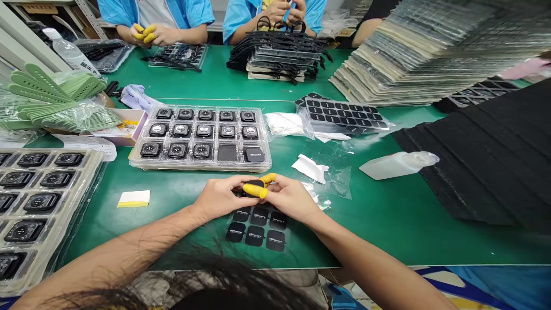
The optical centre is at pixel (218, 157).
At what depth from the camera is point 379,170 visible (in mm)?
328

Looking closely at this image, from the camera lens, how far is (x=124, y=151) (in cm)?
36.3

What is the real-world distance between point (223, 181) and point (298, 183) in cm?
13.4

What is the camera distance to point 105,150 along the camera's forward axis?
348 millimetres

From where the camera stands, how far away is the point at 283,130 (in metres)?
0.391

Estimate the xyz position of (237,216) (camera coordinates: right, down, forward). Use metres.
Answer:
(0.037, 0.154, 0.270)

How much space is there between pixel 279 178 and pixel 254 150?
0.303ft

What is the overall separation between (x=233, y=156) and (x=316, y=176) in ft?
0.725

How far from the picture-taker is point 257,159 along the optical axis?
297mm

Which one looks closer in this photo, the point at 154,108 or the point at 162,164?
the point at 162,164

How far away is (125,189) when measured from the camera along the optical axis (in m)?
0.310

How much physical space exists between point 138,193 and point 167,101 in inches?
15.57

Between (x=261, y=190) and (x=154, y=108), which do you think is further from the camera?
(x=154, y=108)

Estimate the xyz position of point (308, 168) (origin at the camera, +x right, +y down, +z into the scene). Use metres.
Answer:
(0.226, 0.036, 0.345)

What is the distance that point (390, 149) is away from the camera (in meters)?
0.409

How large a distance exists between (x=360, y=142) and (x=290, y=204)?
15.87 inches

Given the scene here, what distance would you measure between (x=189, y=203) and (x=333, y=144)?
45.8cm

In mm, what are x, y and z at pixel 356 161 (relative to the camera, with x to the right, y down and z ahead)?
(379, 16, 375)

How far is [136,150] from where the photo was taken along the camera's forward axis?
29.8 cm

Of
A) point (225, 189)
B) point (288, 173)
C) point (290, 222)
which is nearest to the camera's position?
point (225, 189)

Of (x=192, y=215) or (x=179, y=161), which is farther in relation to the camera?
(x=179, y=161)

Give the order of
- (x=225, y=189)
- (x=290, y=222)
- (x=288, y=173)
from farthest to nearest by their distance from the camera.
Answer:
(x=288, y=173), (x=290, y=222), (x=225, y=189)

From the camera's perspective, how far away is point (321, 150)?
0.393 meters
